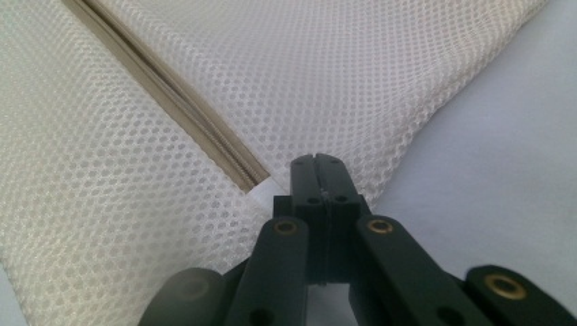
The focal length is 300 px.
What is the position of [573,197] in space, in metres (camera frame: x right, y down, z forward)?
(0.104, 0.013, 0.107)

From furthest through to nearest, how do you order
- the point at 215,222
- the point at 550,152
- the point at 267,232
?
the point at 550,152
the point at 215,222
the point at 267,232

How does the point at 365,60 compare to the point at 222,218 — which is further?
the point at 365,60

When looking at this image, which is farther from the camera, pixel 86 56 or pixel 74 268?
pixel 86 56

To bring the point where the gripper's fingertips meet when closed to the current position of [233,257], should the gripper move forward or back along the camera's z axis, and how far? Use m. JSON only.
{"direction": "back", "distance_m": 0.033}

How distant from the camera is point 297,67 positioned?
135 millimetres

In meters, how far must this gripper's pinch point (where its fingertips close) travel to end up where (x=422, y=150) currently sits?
0.05

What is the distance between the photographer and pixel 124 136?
0.10m

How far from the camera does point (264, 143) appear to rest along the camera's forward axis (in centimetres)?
10.2

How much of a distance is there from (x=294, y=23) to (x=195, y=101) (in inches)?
3.26

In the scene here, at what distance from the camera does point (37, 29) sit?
0.481 ft

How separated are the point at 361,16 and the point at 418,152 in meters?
0.09

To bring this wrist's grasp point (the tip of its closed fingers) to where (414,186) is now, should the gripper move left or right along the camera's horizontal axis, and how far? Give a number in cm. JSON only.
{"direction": "right", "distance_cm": 4.2}

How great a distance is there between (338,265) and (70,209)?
79 millimetres

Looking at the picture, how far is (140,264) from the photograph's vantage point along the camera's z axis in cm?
7.9

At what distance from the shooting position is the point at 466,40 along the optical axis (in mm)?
140

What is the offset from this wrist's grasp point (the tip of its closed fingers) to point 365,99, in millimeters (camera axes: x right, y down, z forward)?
(23, -32, 8)

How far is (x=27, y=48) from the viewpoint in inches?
5.39

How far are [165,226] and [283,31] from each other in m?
0.12

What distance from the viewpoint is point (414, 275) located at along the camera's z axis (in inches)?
2.05

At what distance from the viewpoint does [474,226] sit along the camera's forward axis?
103mm

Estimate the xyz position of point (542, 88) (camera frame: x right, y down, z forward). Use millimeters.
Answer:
(123, -36, 142)

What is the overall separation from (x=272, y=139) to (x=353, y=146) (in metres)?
0.03

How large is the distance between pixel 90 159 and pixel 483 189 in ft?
0.46

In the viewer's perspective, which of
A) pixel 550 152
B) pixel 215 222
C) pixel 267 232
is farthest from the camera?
pixel 550 152

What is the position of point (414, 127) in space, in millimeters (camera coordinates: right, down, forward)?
(45, -13, 105)
